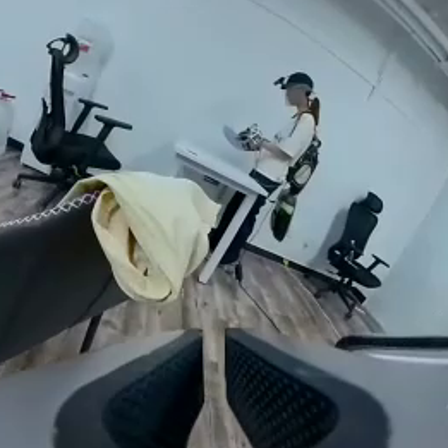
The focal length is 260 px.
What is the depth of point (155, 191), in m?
0.295
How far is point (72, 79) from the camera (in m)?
1.717
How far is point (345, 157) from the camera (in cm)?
238.3
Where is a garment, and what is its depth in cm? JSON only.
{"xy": [151, 222], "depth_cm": 25.4}
